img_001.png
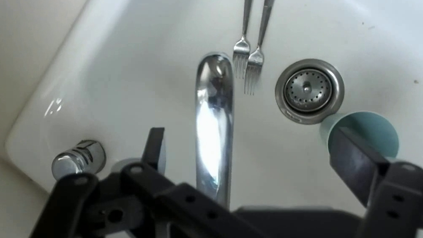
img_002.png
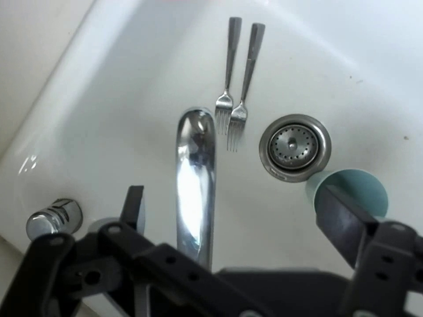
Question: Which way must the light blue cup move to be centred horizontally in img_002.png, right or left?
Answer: Left.

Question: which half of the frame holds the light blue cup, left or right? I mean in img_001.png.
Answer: Right.

